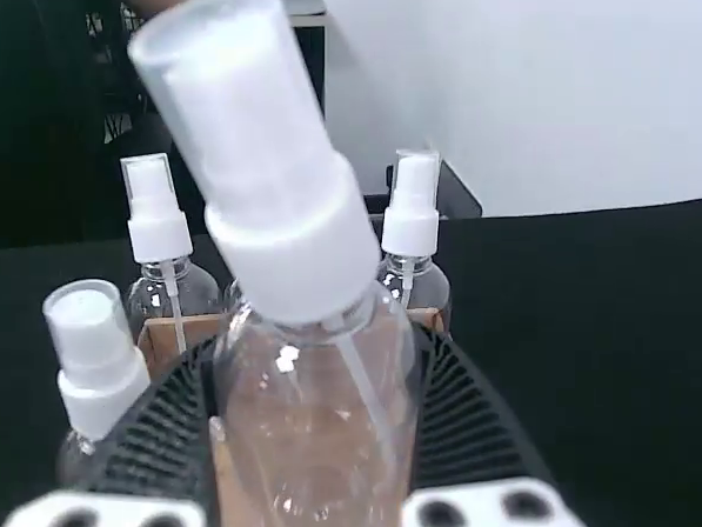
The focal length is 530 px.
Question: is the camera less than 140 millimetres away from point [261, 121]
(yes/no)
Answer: Yes

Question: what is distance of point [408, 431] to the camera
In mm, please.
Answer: Approximately 107 millimetres

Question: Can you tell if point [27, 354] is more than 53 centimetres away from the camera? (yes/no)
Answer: No

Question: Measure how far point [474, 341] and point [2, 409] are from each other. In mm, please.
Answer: Approximately 254 millimetres

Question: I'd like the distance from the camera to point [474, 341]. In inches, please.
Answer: Approximately 12.7 inches

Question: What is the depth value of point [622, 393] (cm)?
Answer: Approximately 28.5 centimetres

